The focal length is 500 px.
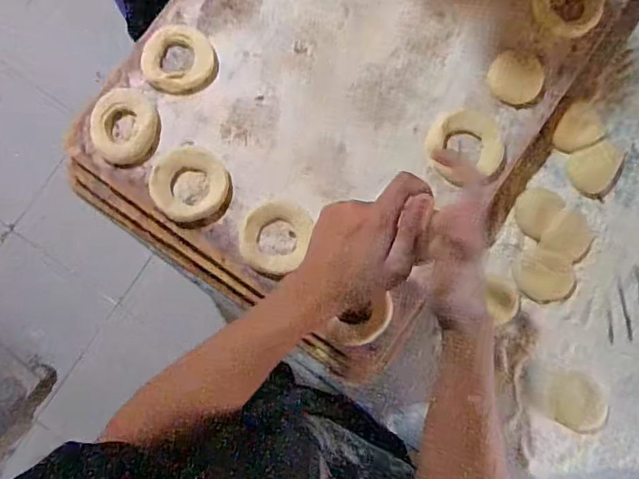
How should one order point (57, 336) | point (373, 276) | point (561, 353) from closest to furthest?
point (373, 276)
point (561, 353)
point (57, 336)

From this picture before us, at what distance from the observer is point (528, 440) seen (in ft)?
1.887

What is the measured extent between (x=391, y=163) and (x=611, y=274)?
0.957ft

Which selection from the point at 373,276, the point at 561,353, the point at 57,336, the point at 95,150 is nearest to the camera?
the point at 373,276

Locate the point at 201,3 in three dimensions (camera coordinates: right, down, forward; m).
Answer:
(-0.138, -0.273, 0.569)

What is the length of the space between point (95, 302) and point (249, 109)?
114.9 centimetres

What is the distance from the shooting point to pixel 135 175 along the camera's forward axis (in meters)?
0.537

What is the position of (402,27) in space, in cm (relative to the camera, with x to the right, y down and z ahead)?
(9.4, -24.4, 58.4)

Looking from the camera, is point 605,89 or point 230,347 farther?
point 605,89

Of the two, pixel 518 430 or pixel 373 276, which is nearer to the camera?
pixel 373 276

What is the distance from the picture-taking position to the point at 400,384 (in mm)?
560

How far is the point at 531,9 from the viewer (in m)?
0.588

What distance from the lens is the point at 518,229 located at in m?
0.604

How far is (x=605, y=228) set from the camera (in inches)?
24.32

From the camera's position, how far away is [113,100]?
536mm

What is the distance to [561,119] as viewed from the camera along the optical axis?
61.7 centimetres

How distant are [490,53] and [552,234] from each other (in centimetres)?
21.9

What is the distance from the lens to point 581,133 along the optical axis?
2.039ft

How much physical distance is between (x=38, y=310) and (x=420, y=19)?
137.6 cm

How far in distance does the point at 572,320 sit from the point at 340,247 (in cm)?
34.0

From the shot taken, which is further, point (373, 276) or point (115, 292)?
point (115, 292)

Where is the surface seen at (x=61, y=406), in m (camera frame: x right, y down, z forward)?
(-0.750, 0.485, 1.392)

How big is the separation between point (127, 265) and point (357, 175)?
3.795ft
